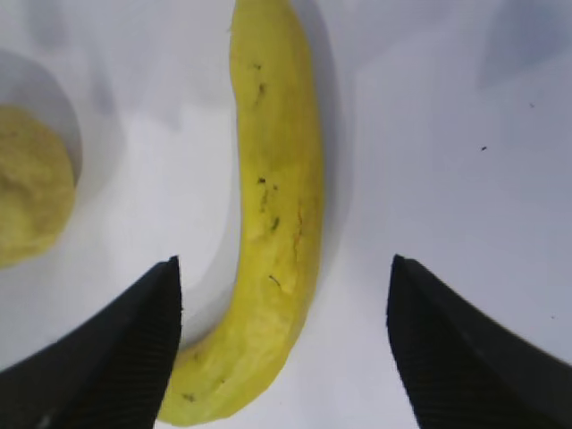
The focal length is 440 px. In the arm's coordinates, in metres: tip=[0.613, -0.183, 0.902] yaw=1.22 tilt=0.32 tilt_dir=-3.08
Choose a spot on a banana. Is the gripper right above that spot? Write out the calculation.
Banana: at (278, 180)
Going straight down, the gripper lands at: (298, 246)
Offset right in the picture ≈ -0.007 m
Offset up in the picture ≈ 0.026 m
Picture right, in the arm's axes = (cos(yaw), sin(yaw)) = (cos(1.22), sin(1.22)) = (0.344, 0.939)
Picture up, in the arm's axes = (-sin(yaw), cos(yaw)) = (-0.939, 0.344)
Move = offset right × picture right + offset up × picture up = -0.007 × (0.344, 0.939) + 0.026 × (-0.939, 0.344) = (-0.027, 0.002) m
Target = tip + move = (0.613, -0.183) + (-0.027, 0.002) = (0.586, -0.181) m
Length of the move = √((-0.027)² + 0.002²) = 0.027 m
Lined up (within 0.02 m)? 0.027 ≥ 0.02, so no
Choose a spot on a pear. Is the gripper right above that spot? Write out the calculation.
Pear: at (31, 183)
Going straight down, the gripper lands at: (298, 246)
Offset right in the picture ≈ -0.102 m
Offset up in the picture ≈ 0.025 m
Picture right, in the arm's axes = (cos(yaw), sin(yaw)) = (cos(1.22), sin(1.22)) = (0.344, 0.939)
Picture up, in the arm's axes = (-sin(yaw), cos(yaw)) = (-0.939, 0.344)
Move = offset right × picture right + offset up × picture up = -0.102 × (0.344, 0.939) + 0.025 × (-0.939, 0.344) = (-0.059, -0.087) m
Target = tip + move = (0.613, -0.183) + (-0.059, -0.087) = (0.554, -0.270) m
Length of the move = √((-0.059)² + (-0.087)²) = 0.105 m
Lined up (within 0.02 m)? 0.105 ≥ 0.02, so no
